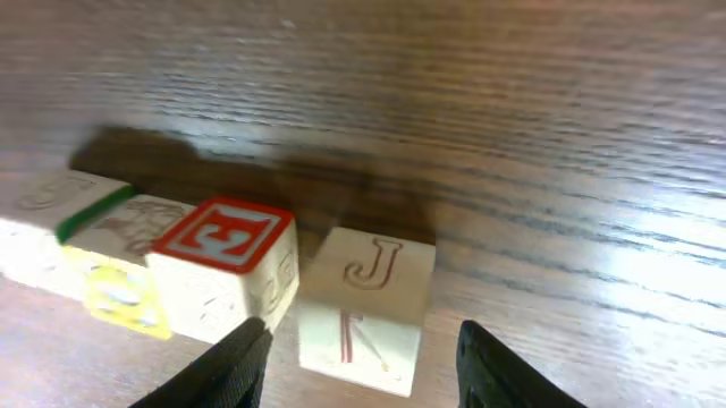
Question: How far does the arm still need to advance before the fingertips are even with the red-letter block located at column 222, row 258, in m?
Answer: Something like 0.006 metres.

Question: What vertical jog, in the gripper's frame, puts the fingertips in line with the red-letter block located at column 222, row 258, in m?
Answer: Shift 0.020 metres up.

